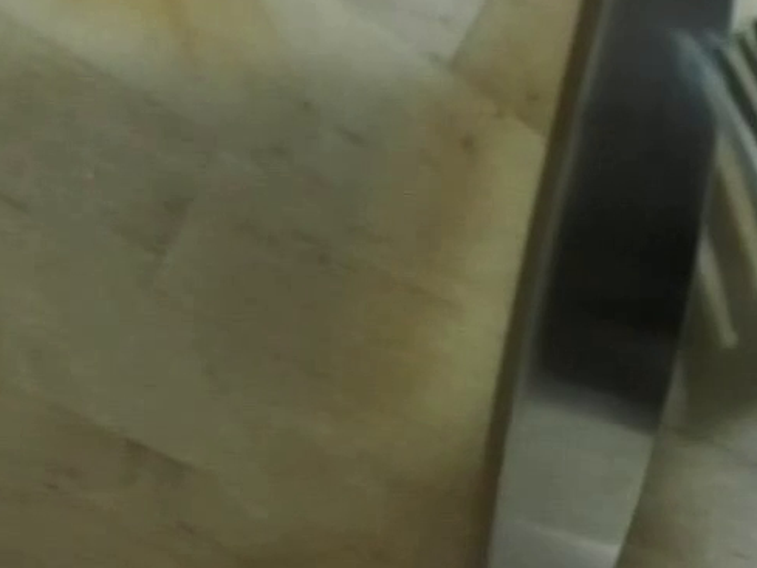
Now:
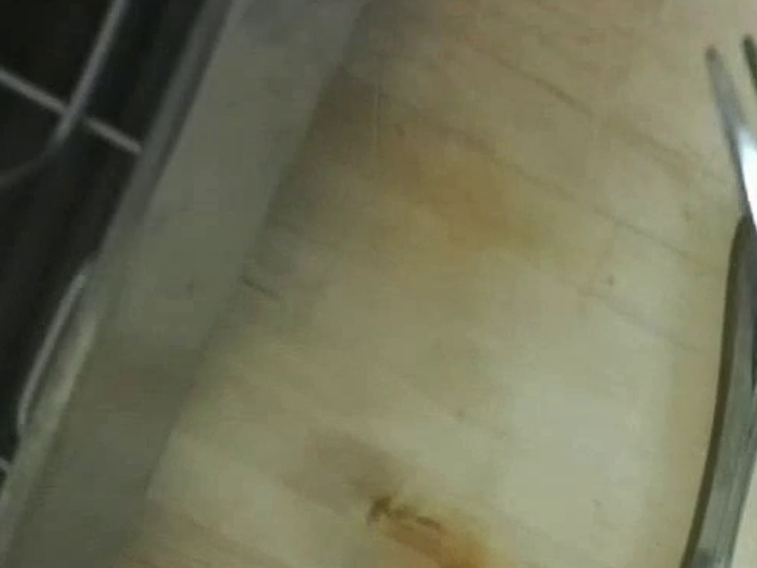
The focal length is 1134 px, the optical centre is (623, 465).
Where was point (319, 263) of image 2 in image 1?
out of view
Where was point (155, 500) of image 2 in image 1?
out of view
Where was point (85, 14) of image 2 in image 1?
out of view
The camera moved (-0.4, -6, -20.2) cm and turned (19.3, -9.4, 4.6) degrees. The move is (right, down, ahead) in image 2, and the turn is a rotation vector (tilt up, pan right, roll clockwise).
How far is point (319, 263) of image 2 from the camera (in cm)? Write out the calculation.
Match in image 1: out of view, so can't triangulate
Estimated depth ≈ 33.4 cm
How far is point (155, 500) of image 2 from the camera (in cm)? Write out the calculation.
Match in image 1: out of view, so can't triangulate
Estimated depth ≈ 35.0 cm
